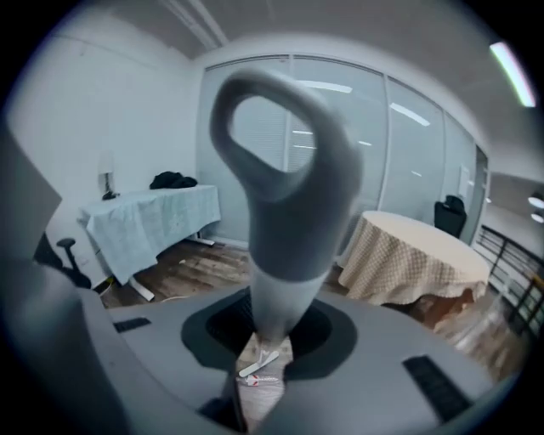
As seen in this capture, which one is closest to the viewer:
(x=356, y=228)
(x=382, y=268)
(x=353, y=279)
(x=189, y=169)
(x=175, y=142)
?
(x=382, y=268)

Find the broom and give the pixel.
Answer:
[286, 195]

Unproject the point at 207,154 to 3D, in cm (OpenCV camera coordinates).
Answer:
(-75.4, -76.4, 129.0)

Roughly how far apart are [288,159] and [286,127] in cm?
31.7

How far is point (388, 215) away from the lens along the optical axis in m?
0.901

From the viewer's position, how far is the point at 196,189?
43.52 inches

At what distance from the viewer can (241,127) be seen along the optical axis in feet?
3.757

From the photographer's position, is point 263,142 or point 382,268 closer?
point 382,268

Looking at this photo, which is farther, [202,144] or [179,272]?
[202,144]

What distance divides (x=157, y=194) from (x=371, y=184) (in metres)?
1.916

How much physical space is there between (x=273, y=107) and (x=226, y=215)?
4.273 ft

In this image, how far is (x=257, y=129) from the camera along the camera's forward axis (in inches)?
44.73

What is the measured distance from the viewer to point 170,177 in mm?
1055

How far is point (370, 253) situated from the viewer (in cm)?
59.3

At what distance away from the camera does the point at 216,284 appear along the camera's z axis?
1.008 m

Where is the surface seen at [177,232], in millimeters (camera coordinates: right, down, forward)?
(-796, 100, 918)

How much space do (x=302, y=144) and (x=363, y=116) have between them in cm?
72.4

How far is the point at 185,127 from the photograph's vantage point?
1114 mm
